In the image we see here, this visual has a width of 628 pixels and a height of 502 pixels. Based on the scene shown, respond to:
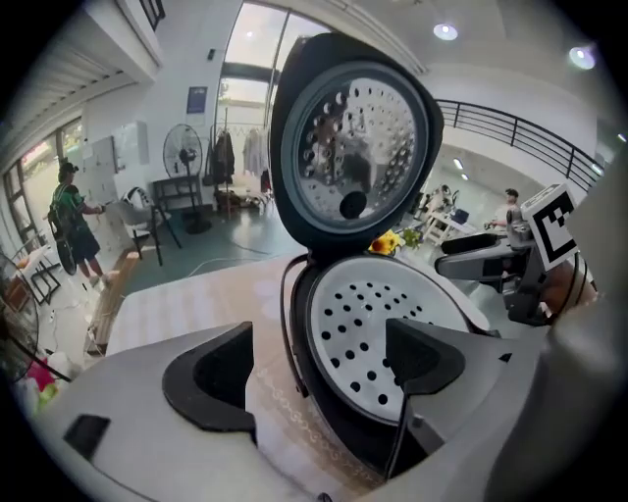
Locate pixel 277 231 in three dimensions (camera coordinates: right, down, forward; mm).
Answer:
(-624, -274, 2134)

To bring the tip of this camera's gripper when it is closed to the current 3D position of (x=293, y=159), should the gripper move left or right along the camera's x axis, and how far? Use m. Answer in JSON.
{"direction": "left", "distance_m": 0.035}

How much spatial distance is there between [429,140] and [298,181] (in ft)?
0.715

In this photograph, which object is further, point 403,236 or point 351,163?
point 403,236

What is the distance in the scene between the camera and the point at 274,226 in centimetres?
222.7

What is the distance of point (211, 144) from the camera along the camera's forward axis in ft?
5.775

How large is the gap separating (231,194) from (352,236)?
2719 millimetres

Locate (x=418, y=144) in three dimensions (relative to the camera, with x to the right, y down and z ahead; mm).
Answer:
(153, -165, 176)

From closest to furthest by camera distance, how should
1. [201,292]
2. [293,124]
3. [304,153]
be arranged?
[293,124]
[304,153]
[201,292]

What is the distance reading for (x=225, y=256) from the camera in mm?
1485

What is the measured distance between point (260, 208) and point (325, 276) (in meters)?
2.597

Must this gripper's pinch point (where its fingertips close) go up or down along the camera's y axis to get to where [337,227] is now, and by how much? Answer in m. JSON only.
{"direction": "up", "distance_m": 0.087}

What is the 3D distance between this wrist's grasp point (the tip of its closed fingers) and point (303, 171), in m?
0.150

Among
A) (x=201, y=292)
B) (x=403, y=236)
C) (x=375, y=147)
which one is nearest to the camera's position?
(x=375, y=147)

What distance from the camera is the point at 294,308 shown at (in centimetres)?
16.3

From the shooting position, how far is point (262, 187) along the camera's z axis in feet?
8.913

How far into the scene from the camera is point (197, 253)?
140.7 centimetres

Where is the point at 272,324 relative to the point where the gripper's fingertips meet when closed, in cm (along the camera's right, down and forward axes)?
(-11.4, 11.2, 19.6)

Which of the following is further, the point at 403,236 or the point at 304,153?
the point at 403,236

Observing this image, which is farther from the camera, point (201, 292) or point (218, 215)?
point (218, 215)

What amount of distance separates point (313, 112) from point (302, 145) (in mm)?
36

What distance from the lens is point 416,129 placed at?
159 mm

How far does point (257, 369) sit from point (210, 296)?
0.217m

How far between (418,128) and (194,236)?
91.08 inches

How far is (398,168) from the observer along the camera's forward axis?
201 millimetres

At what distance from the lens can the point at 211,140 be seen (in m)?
1.732

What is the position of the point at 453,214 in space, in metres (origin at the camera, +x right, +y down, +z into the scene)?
(2.138, -0.580, 1.866)
